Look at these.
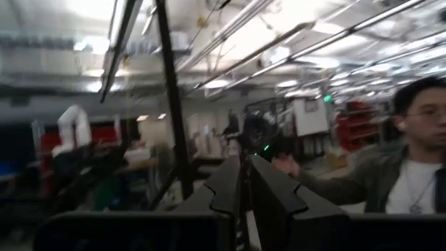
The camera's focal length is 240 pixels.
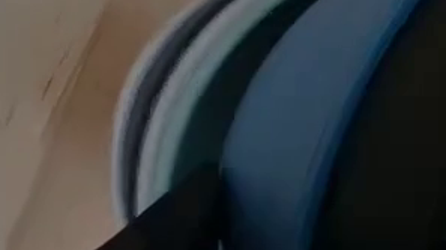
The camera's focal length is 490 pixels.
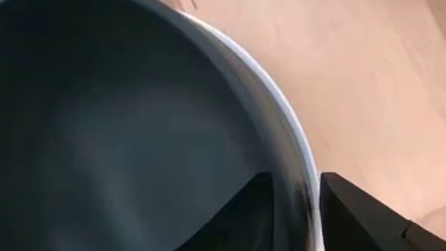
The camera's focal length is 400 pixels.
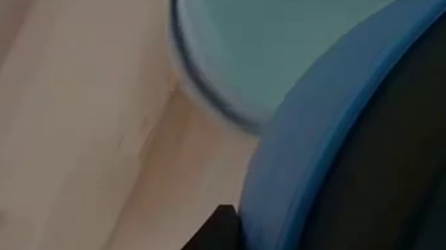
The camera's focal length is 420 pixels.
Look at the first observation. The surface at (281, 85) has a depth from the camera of 5.35 m.
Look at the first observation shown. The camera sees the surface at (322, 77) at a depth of 5.32 m.
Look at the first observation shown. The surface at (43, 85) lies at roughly 4.27 m from the camera.
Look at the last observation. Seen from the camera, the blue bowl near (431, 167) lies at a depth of 0.06 m.
